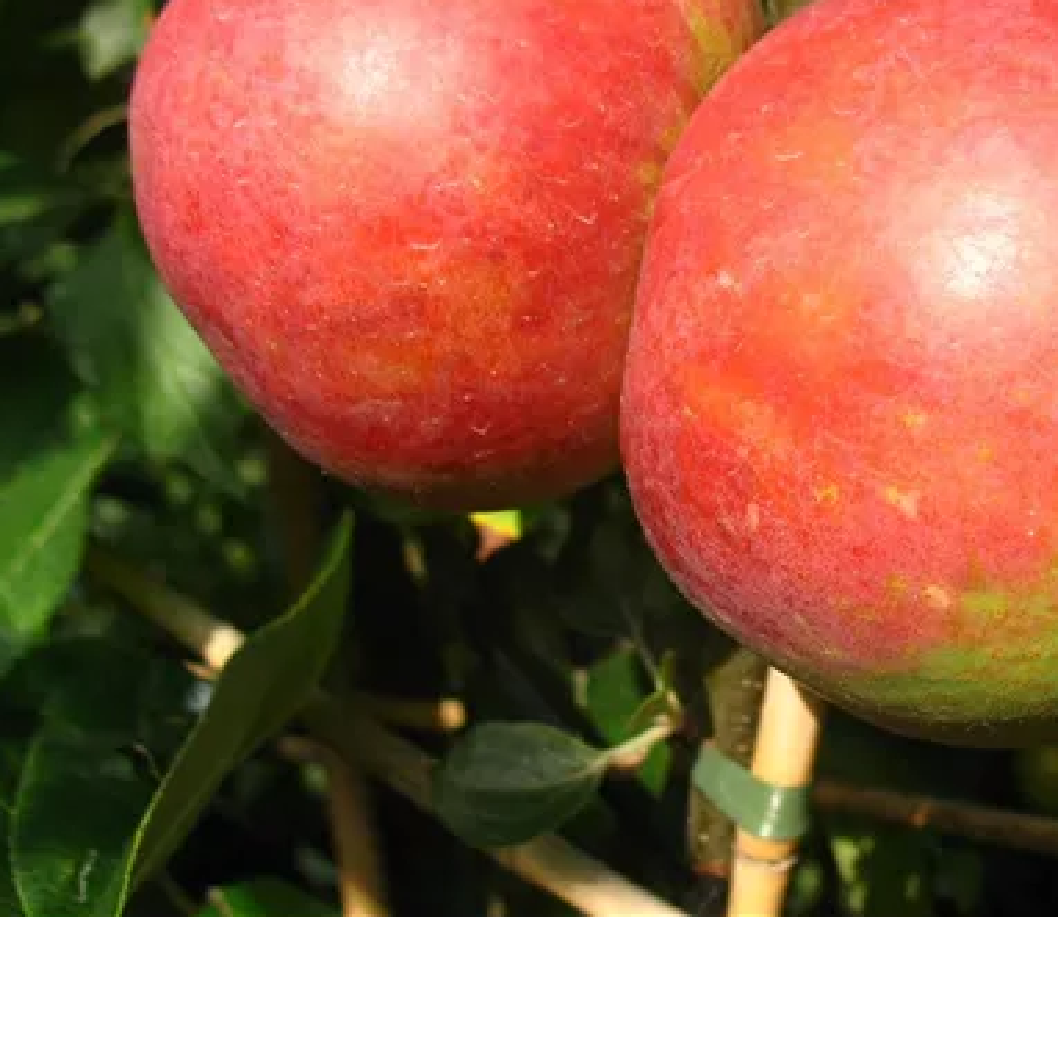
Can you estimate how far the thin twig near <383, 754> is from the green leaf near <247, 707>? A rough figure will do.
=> 5 centimetres.
